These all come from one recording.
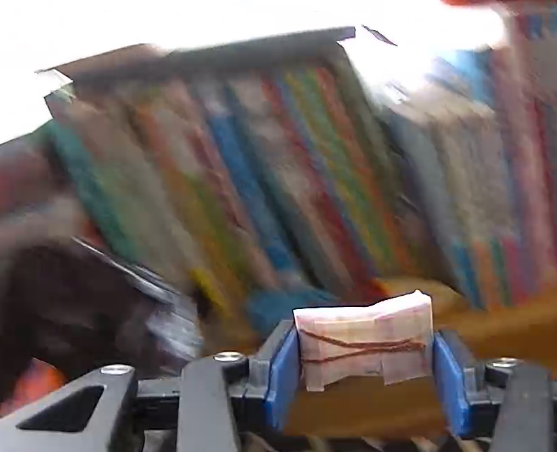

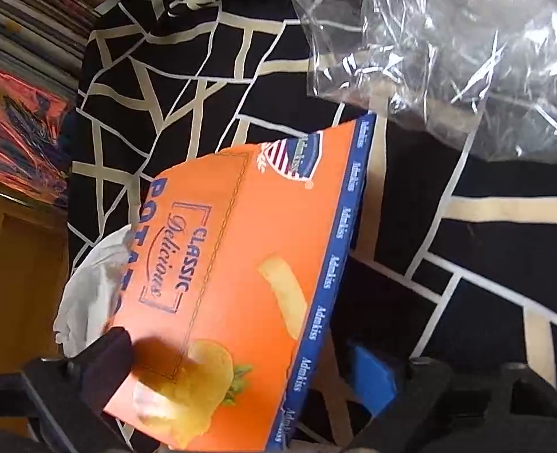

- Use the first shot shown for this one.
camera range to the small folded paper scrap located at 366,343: 13 cm
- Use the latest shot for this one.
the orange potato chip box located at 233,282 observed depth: 15 cm
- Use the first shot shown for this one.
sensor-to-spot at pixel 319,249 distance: 41 cm
